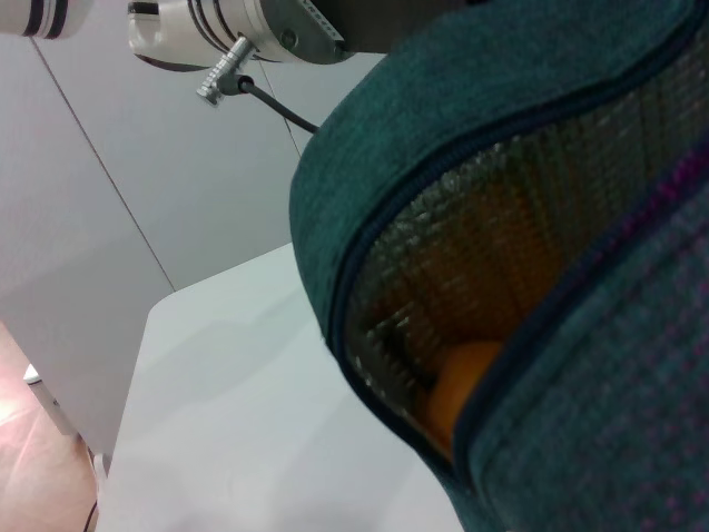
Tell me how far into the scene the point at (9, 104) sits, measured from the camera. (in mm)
1227 millimeters
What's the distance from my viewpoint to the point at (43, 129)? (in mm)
1253 millimeters
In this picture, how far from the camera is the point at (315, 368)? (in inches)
17.6 inches
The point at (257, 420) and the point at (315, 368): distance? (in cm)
5.2 centimeters
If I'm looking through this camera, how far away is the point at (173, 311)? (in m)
0.613 meters
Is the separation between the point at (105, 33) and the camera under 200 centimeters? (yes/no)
yes
